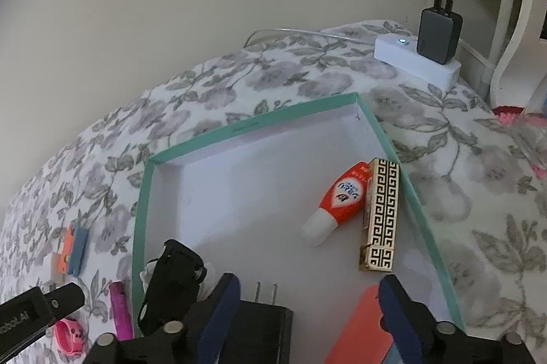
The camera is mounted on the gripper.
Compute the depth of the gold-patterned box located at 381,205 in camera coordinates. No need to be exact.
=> 17 cm.
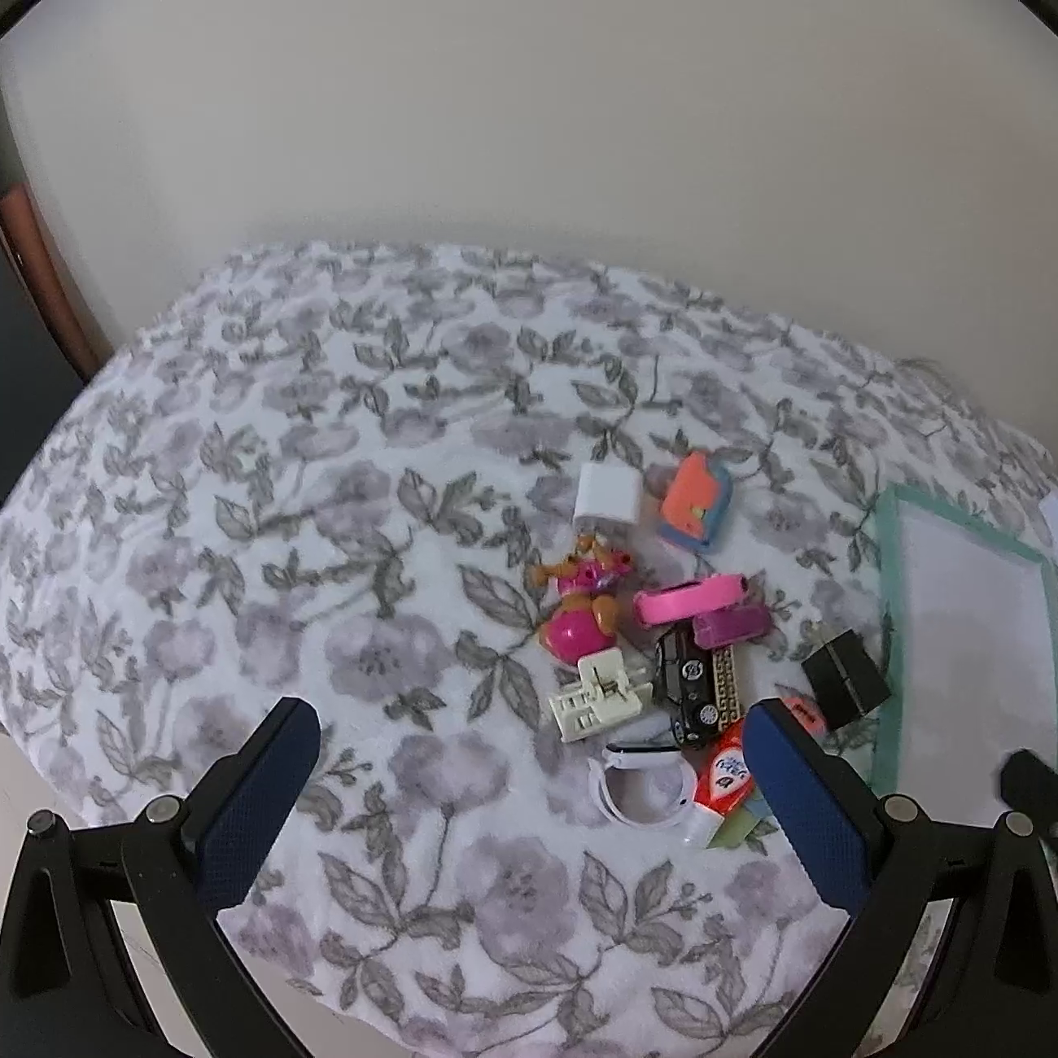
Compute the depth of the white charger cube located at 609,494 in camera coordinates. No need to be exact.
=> 32 cm.
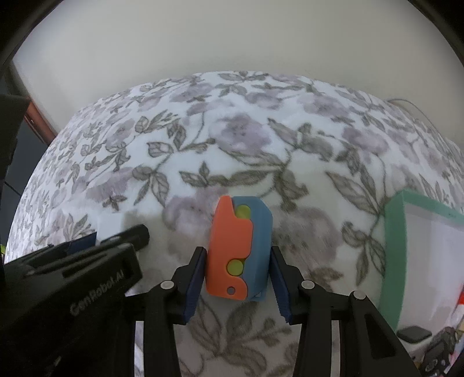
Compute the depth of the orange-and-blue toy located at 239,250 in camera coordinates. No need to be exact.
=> 10 cm.
